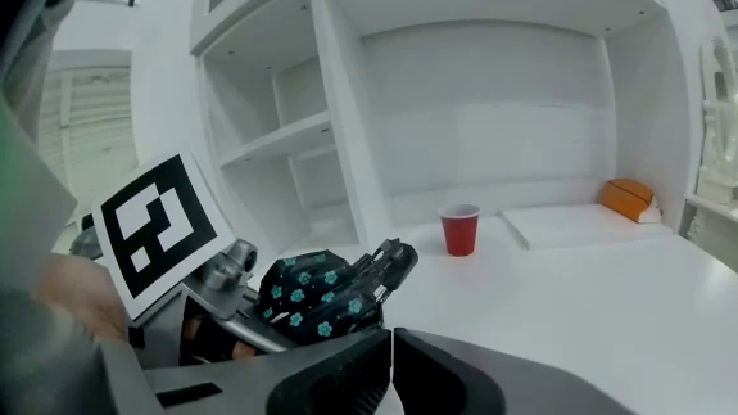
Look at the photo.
How wide should I open the fingers to get around the red cup located at (x=461, y=228)?
A) 9.1 centimetres
B) 5.9 centimetres

B)

Before I go further, how long is the red cup located at (x=461, y=228)?
A) 16.3 centimetres
B) 5.9 centimetres
C) 9.8 centimetres

C)

Judging from the image, how far is the umbrella located at (x=316, y=293) from the red cup located at (x=461, y=228)?
A) 42.2 centimetres
B) 26.2 centimetres

B)

Depth of the red cup located at (x=461, y=228) from the viewer?
A) 30.8 centimetres
B) 43.8 centimetres
C) 62.4 centimetres

A)

